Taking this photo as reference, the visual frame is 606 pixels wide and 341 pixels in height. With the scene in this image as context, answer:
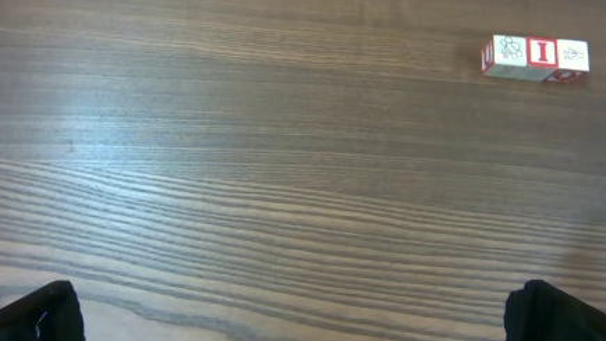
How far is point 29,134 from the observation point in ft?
1.351

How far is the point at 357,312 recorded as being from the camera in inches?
15.19

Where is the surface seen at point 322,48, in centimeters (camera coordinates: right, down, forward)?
(1.9, -12.0, 43.7)

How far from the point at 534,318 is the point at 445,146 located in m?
0.340

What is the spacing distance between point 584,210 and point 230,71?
0.350 metres

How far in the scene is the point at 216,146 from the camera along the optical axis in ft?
1.355

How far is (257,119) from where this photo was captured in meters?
0.420

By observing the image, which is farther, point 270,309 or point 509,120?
point 509,120

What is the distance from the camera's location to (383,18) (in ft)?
1.463

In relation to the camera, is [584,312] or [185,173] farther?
[185,173]

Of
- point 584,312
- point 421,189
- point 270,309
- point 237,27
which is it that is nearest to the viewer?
point 584,312

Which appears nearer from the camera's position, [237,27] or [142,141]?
[142,141]

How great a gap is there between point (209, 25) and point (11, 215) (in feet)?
0.816

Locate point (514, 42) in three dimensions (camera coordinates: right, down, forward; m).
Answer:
(0.195, -0.118, 0.409)

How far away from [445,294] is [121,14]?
401 millimetres

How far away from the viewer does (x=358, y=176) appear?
41.1 centimetres

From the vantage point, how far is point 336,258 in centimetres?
39.5

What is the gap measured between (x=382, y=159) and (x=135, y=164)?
22.4 centimetres

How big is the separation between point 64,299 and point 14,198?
372mm

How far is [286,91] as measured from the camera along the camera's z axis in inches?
16.78

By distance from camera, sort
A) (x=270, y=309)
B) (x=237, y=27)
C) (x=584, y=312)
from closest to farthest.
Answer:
(x=584, y=312) < (x=270, y=309) < (x=237, y=27)

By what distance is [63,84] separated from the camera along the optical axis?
42.3 cm

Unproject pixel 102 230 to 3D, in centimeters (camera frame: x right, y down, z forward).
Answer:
(-17.5, 5.2, 39.5)
